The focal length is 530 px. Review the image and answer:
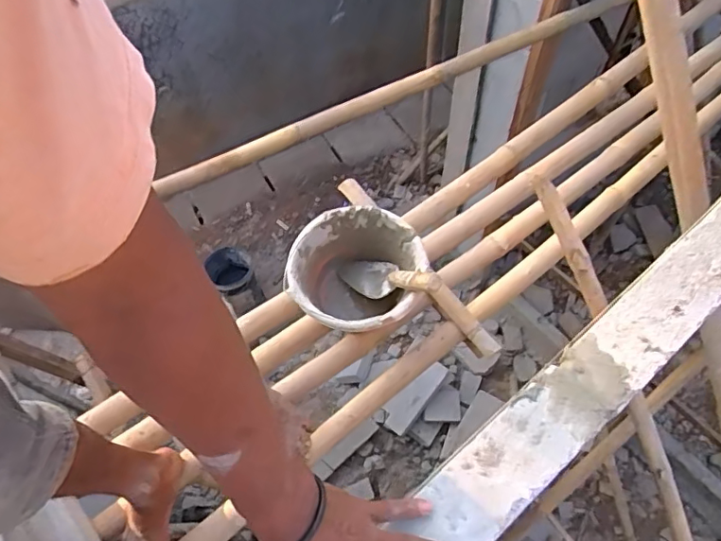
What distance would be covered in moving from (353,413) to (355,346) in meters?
0.137

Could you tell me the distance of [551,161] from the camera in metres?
1.430

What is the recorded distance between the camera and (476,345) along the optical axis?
44.98 inches

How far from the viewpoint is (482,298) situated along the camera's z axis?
3.992ft

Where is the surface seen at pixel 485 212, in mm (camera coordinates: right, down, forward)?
(319, -148, 1350)

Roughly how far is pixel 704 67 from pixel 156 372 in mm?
1816

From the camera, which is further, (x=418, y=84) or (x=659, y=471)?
(x=418, y=84)

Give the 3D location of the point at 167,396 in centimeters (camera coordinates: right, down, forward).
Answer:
(-11.5, 7.5, 31.6)

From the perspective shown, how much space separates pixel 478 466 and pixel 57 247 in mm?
427

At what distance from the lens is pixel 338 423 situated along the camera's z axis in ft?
3.416

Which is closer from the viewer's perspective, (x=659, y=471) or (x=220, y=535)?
(x=220, y=535)

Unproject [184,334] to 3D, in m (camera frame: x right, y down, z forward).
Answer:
(-0.092, 0.033, 0.277)

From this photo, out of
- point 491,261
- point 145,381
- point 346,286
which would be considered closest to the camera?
point 145,381

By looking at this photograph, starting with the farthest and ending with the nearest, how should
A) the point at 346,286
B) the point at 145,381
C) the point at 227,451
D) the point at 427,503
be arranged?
1. the point at 346,286
2. the point at 427,503
3. the point at 227,451
4. the point at 145,381

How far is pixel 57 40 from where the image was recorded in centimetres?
17.6

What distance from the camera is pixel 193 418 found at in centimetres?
32.4

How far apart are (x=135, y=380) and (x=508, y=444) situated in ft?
1.190

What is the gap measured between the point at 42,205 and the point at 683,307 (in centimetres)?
60.8

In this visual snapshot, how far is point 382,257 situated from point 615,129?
2.616 feet

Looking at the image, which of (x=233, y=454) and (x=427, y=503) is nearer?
(x=233, y=454)

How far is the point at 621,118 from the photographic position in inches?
56.59

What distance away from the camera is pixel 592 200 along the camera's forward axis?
1.353m

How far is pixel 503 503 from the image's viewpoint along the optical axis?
0.491 m
